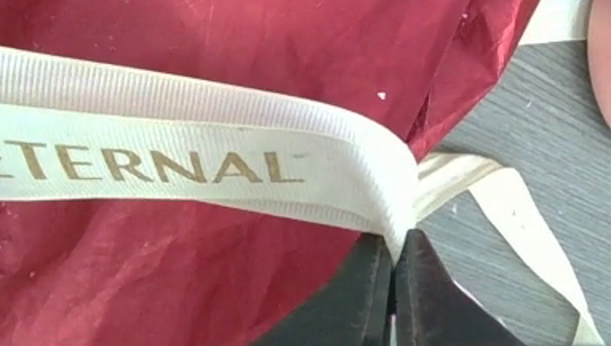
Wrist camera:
farthest of the spot at pixel 255,10 and the spot at pixel 387,156: The spot at pixel 255,10
farthest of the spot at pixel 431,257 and the spot at pixel 211,18: The spot at pixel 211,18
farthest of the spot at pixel 11,140 and the spot at pixel 277,233: The spot at pixel 277,233
measured depth of the spot at pixel 568,237: 0.306 metres
